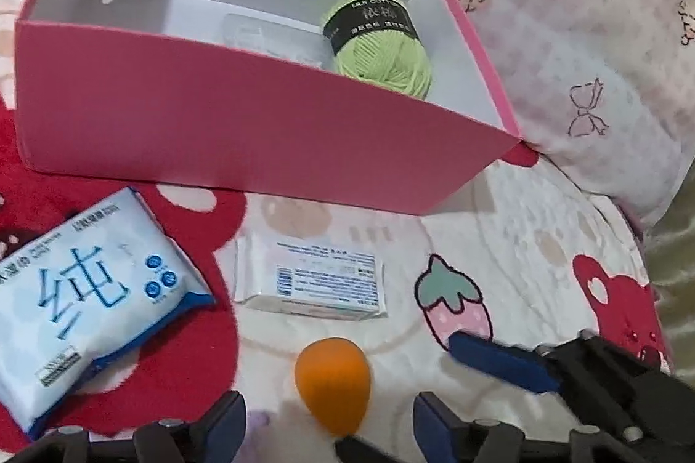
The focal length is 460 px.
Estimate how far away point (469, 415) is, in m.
0.287
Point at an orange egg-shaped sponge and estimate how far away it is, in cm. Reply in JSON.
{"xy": [334, 389], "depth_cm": 24.1}
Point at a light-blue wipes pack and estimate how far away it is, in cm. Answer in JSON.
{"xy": [73, 306], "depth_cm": 18.7}
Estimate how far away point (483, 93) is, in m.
0.285
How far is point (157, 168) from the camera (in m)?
0.238
